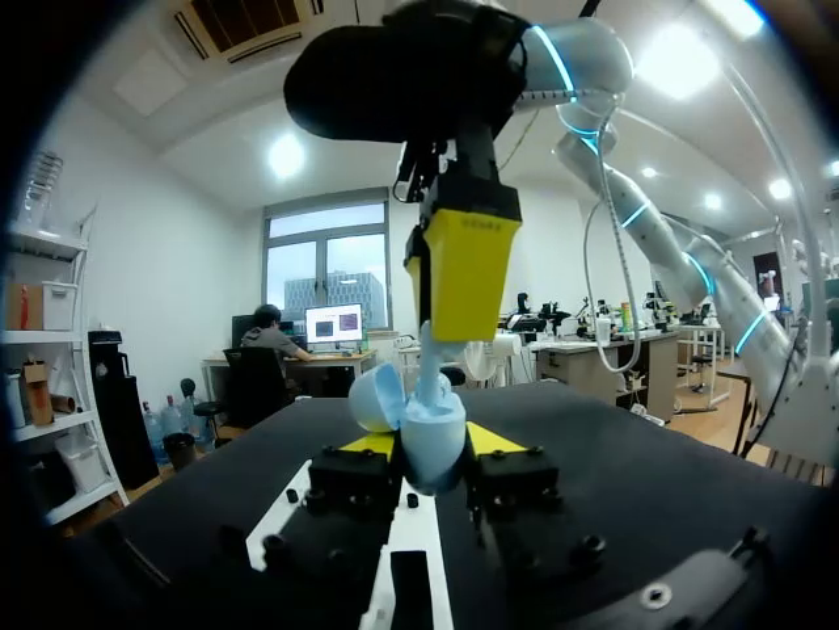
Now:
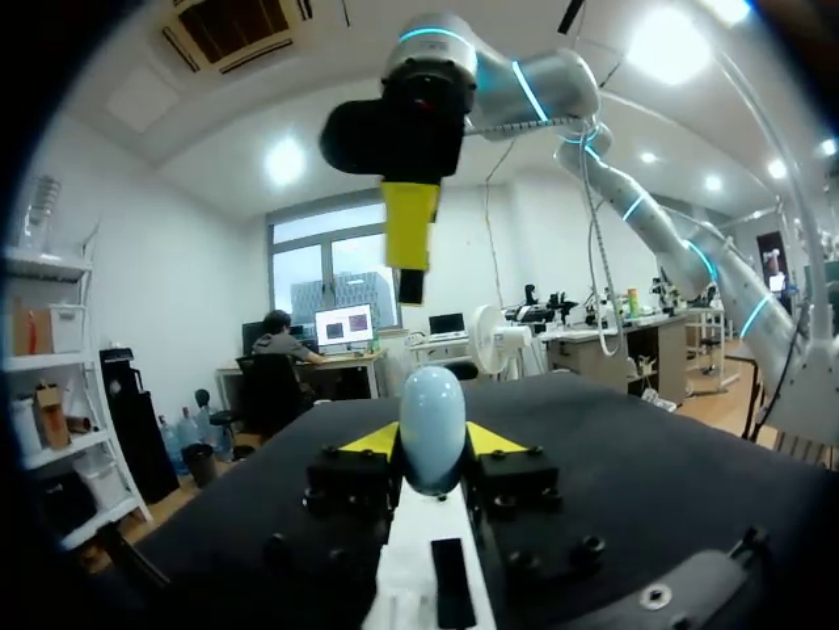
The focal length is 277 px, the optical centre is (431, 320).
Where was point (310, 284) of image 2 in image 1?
[303, 281]
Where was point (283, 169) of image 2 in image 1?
[284, 164]
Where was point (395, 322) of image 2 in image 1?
[385, 323]
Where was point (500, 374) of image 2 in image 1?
[487, 381]
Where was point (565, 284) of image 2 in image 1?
[558, 294]
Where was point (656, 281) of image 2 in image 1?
[650, 296]
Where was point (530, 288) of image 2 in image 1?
[523, 296]
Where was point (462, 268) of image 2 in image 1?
hidden
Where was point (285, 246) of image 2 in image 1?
[280, 240]
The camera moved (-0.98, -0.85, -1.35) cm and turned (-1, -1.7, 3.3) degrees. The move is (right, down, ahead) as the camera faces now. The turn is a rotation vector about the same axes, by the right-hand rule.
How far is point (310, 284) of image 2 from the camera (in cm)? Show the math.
Same point in image 1: (303, 281)
Lens distortion: too large to triangulate
Depth ≈ 299.9 cm
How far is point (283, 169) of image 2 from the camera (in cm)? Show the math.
Same point in image 1: (284, 164)
Lens distortion: too large to triangulate
Depth ≈ 201.3 cm
